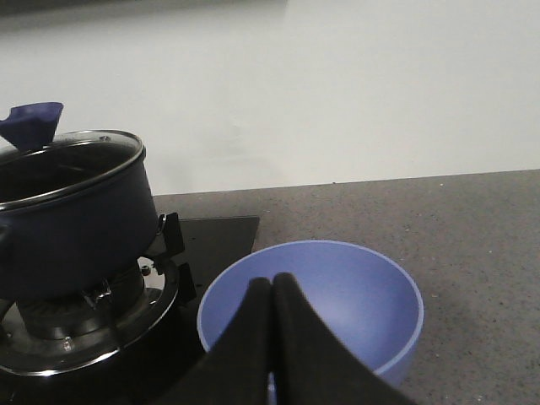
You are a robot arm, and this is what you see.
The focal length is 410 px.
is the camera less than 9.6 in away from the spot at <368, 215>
No
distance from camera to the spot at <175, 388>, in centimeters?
6.6 cm
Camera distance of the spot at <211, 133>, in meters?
0.621 m
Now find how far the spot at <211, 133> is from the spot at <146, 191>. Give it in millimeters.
266 mm
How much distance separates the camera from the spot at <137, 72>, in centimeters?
58.9 cm
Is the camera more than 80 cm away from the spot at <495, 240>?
No
